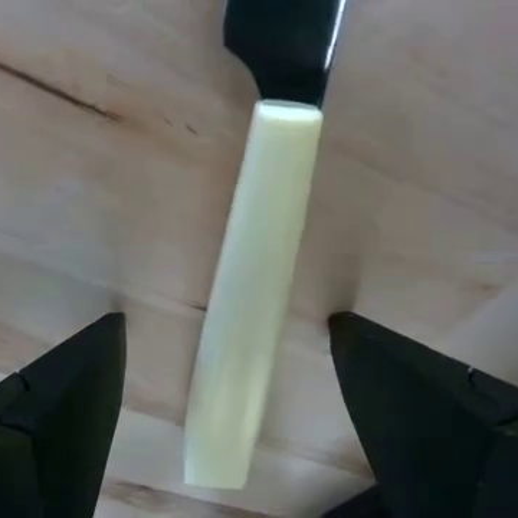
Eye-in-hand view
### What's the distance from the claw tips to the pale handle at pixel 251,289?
The fingertips are 0.025 metres from the pale handle at pixel 251,289.

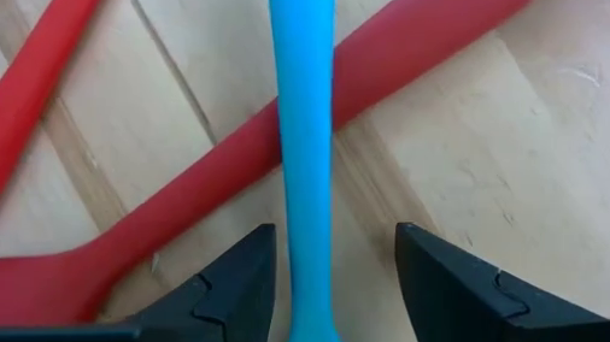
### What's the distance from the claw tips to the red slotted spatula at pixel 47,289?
The fingertips are 0.087 metres from the red slotted spatula at pixel 47,289.

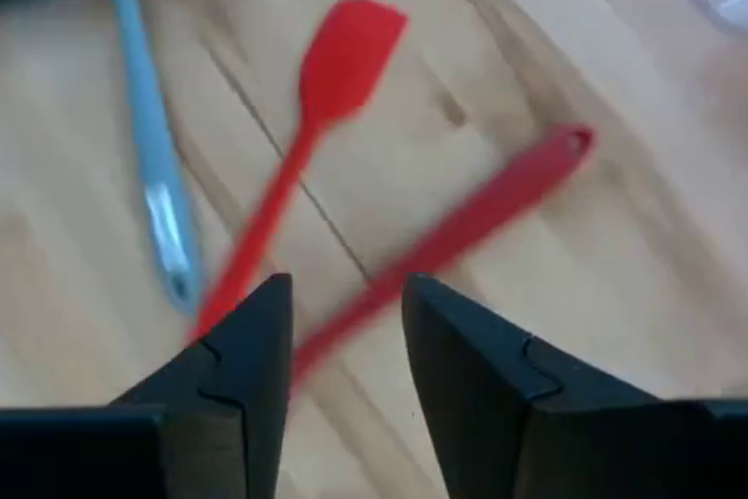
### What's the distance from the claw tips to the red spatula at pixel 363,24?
The fingertips are 0.189 metres from the red spatula at pixel 363,24.

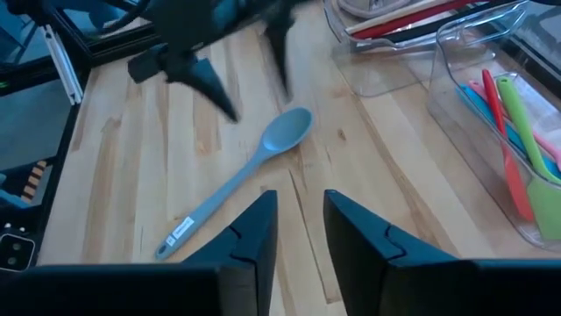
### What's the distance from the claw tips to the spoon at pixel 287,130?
The fingertips are 0.300 metres from the spoon at pixel 287,130.

